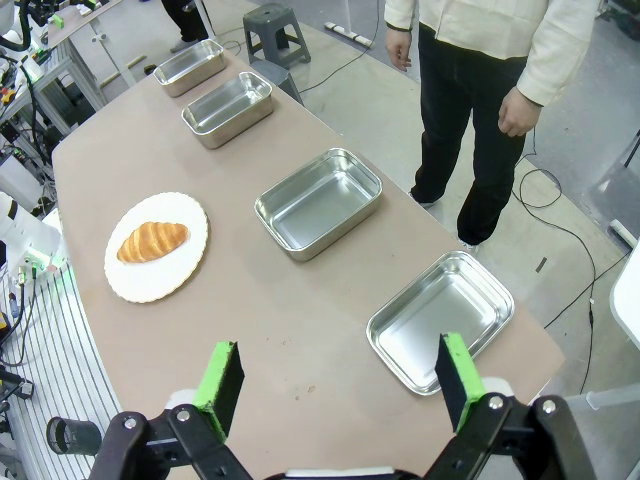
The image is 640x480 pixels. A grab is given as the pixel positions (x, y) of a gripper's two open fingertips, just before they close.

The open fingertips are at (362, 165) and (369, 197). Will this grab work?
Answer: No

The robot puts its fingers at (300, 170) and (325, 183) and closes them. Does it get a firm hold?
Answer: Yes

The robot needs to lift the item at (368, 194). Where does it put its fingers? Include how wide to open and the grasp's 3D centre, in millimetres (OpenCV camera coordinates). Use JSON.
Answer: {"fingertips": [[346, 186], [385, 175]], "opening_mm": 68, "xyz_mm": [75, -110, 589]}

